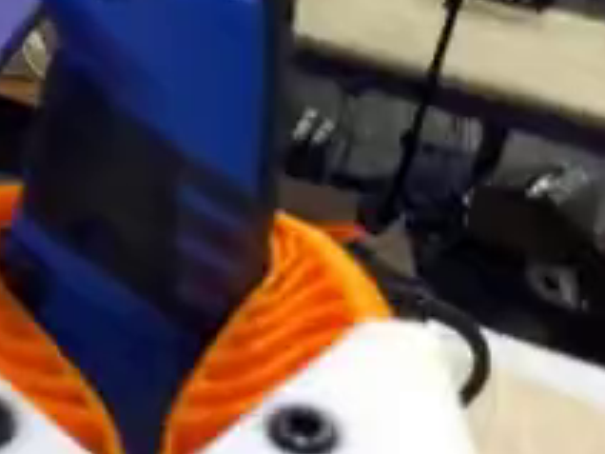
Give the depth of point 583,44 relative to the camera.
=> 2635 millimeters.
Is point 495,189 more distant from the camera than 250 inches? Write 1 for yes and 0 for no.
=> 0
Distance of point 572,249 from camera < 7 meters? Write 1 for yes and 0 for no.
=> 1
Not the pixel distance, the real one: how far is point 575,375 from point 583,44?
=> 1572 millimeters.
